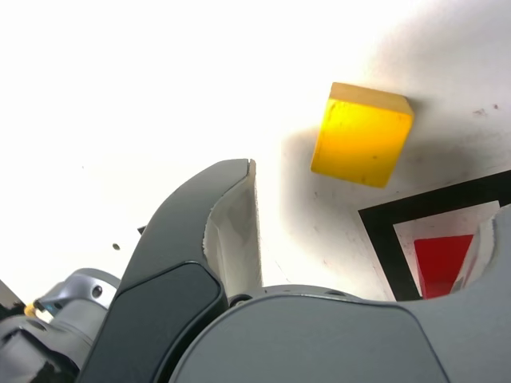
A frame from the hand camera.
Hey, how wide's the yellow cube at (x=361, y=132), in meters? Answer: Best guess: 0.040 m.
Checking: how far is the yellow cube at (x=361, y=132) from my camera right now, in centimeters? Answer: Depth: 15.0 cm.
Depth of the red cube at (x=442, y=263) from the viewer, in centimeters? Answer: About 19.1 cm.
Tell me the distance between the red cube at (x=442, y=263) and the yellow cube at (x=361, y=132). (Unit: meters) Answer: It's about 0.106 m.
